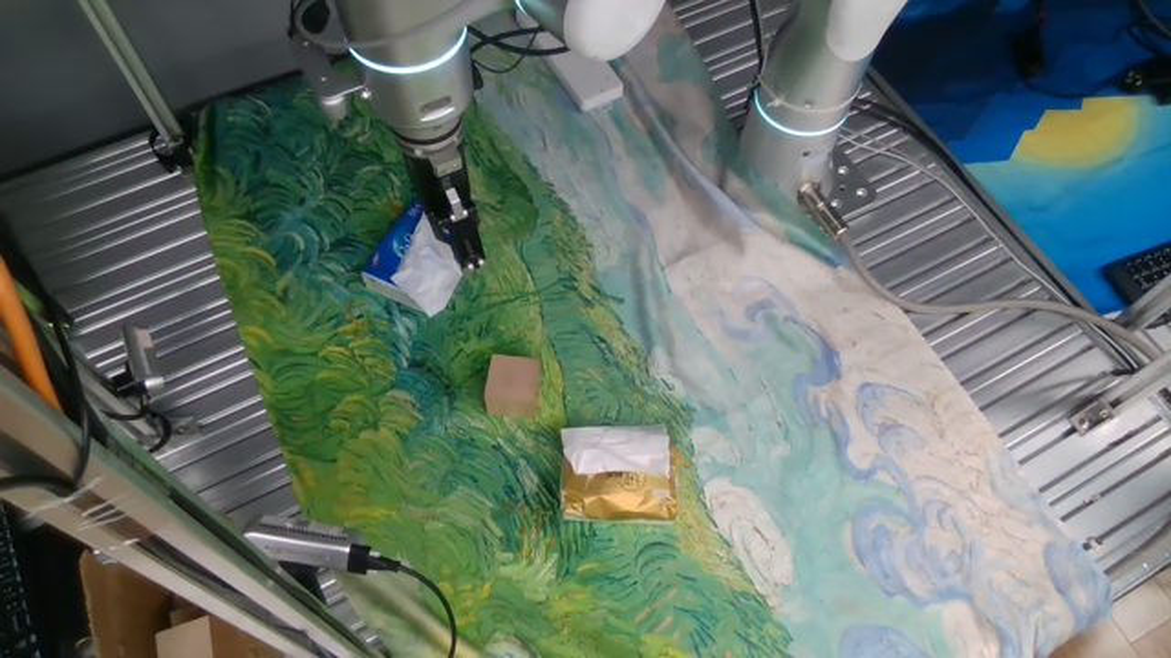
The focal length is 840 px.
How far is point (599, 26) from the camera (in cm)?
62.2
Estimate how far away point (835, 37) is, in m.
0.933
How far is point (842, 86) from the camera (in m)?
1.010
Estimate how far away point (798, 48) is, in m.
0.981
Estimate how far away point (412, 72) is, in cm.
68.5
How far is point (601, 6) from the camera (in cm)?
61.0
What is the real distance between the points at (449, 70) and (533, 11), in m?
0.095
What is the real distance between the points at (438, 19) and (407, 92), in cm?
7.5
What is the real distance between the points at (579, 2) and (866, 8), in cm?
42.3
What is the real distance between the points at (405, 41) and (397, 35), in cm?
0.8
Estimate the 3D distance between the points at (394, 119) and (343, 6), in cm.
11.7
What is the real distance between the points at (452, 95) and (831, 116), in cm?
53.7
